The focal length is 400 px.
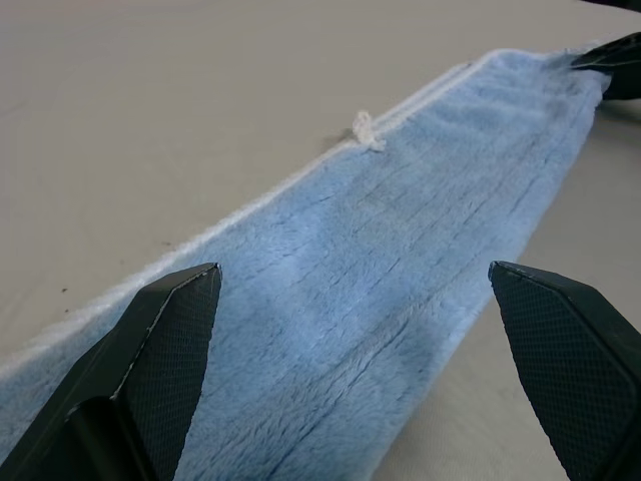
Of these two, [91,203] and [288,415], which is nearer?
[288,415]

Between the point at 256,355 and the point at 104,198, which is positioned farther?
the point at 104,198

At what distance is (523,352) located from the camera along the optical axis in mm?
88

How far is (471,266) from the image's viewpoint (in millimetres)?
158

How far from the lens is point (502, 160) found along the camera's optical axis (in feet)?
0.69

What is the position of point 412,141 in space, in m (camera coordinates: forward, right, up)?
(0.215, 0.050, 0.055)

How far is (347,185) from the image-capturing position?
18.1 cm

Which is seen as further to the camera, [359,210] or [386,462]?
[359,210]

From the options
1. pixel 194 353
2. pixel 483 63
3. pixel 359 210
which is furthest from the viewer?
pixel 483 63

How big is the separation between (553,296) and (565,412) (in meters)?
0.02

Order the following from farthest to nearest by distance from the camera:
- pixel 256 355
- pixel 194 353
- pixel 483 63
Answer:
pixel 483 63
pixel 256 355
pixel 194 353

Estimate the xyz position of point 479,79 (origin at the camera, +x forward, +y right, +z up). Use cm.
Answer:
(27.3, 11.0, 11.3)

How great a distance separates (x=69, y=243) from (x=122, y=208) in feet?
0.09

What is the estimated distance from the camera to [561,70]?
27.9 cm

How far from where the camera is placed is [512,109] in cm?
24.5

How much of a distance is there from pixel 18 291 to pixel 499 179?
217 millimetres

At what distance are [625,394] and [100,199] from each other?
0.20 meters

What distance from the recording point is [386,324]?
0.440ft

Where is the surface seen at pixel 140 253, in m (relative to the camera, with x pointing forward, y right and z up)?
(0.162, -0.074, -0.004)

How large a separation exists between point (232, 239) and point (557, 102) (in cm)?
23.1

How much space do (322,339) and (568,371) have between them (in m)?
0.07

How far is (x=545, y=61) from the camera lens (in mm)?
290

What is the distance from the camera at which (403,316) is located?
137mm
